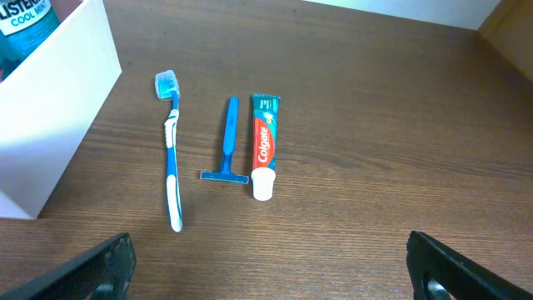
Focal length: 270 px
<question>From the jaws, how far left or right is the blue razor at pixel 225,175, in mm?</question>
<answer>My estimate is 37 mm to the left.</answer>
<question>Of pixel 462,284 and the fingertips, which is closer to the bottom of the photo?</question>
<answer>Pixel 462,284 is nearer the bottom of the photo than the fingertips.</answer>
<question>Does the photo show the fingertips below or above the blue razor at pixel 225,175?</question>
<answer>The fingertips appear below the blue razor at pixel 225,175 in the photo.</answer>
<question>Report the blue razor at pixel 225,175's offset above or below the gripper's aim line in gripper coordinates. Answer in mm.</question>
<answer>Go 55 mm down.</answer>
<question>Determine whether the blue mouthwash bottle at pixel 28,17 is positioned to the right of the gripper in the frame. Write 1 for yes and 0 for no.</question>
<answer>0</answer>
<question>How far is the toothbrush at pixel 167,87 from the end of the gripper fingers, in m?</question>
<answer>Roughly 0.257 m.</answer>
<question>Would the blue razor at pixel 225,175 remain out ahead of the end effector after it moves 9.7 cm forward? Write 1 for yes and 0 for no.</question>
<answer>1</answer>
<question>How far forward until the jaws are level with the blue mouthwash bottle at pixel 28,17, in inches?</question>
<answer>7.0 in in the pointing direction.</answer>
